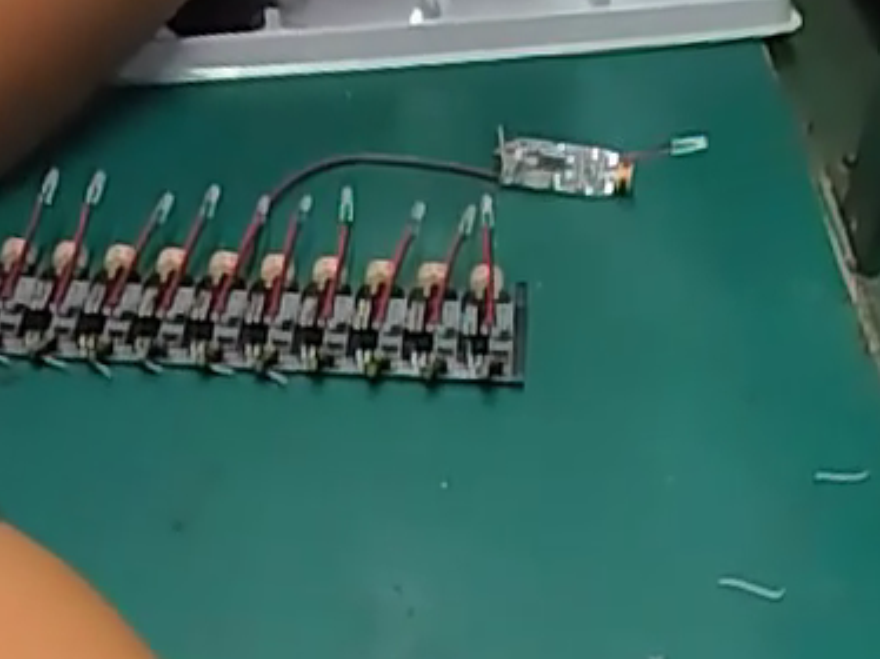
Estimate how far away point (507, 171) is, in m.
0.464
